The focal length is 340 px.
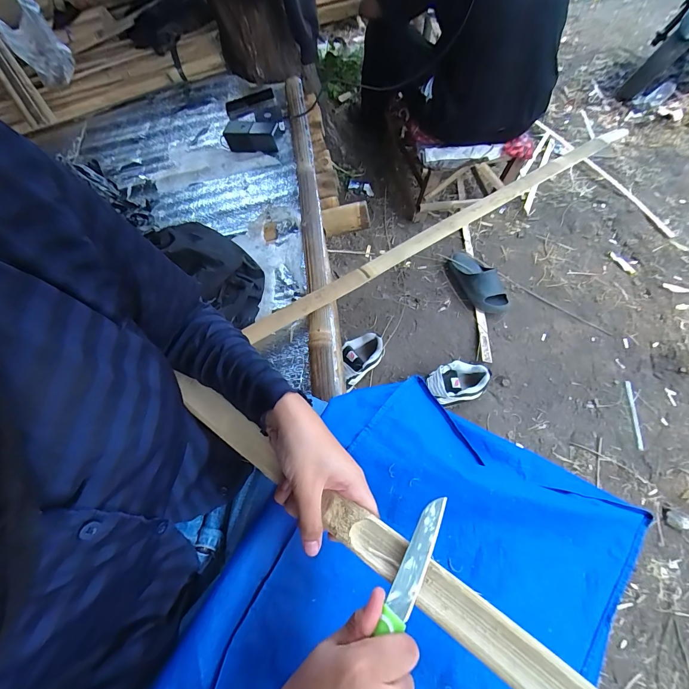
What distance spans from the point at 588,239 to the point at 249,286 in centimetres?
139.0

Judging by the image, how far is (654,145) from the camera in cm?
169.8

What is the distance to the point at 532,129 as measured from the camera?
1.784 meters

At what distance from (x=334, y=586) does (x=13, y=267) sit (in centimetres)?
35.6

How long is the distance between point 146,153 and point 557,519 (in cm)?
134.7

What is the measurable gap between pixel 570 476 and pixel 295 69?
1366 millimetres

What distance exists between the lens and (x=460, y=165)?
125.5cm

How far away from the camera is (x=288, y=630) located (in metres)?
0.305

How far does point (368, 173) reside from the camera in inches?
58.59

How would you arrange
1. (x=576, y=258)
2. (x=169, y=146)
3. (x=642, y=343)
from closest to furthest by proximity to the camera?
(x=169, y=146), (x=642, y=343), (x=576, y=258)

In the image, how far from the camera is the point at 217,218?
84.1 cm

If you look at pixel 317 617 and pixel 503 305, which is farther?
pixel 503 305

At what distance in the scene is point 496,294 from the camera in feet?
3.882

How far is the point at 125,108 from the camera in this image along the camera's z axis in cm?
114.4

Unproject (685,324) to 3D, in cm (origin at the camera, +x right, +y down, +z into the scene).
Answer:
(117.8, -6.9, 117.5)

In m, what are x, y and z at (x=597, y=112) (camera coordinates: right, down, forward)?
(1.456, -1.332, 1.951)

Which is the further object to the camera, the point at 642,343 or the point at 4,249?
the point at 642,343

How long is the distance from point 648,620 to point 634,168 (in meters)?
1.821

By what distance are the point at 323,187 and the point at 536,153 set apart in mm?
1623

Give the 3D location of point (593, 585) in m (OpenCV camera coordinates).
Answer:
(0.285, 0.276, 0.390)

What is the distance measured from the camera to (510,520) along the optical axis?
38.5 cm

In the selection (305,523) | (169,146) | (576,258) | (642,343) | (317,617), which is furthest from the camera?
(576,258)

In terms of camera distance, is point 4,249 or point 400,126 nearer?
point 4,249
